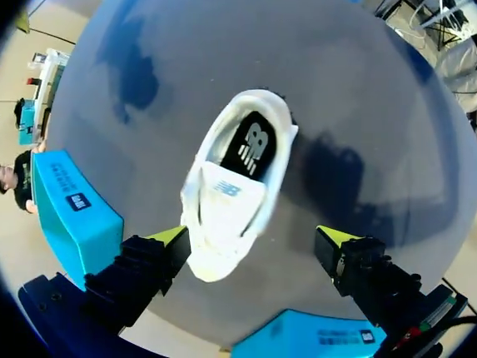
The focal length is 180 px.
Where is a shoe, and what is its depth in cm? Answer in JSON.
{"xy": [237, 183], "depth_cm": 16.3}
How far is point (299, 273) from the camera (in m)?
0.267
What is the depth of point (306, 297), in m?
0.271
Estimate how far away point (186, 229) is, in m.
0.096
